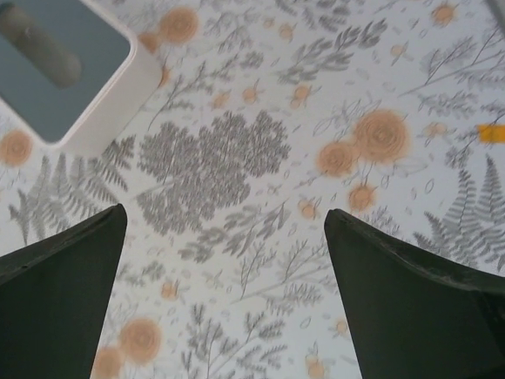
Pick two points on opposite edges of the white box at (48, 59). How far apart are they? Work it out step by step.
Real size ≈ 12.1 cm
Endpoints: (6, 107), (98, 4)
Size in the image = √((98 - 6)² + (107 - 4)²) = 138 px
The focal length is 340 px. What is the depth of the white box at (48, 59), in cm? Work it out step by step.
Distance = focal length · real size / size in the image = 340 · 12.1 / 138 = 29.8 cm
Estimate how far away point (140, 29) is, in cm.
35.0
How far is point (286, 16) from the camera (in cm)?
32.1
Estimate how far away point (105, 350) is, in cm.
31.7
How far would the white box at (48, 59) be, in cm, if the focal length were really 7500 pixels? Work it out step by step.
Distance = focal length · real size / size in the image = 7500 · 12.1 / 138 = 657.6 cm
